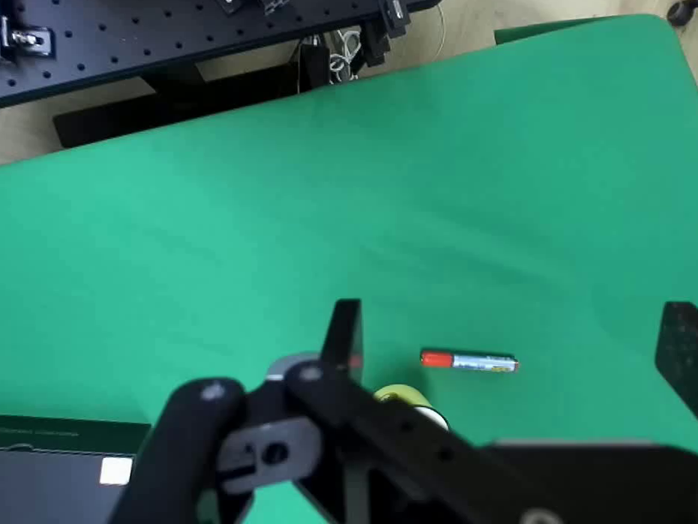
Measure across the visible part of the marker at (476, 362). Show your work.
Physical size ~ 13.0 cm
Opposite edges: (420, 358), (518, 365)
Size in the image = sqrt((518 - 420)**2 + (365 - 358)**2) = 98 px
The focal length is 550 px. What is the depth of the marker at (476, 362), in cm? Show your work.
Distance = focal length * physical size / size in the image = 550 * 13.0 / 98 = 73.0 cm
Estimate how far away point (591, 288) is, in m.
0.737
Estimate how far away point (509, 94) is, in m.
0.673
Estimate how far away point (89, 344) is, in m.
0.599
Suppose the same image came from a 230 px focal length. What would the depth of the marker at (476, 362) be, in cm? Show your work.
Distance = focal length * physical size / size in the image = 230 * 13.0 / 98 = 30.5 cm
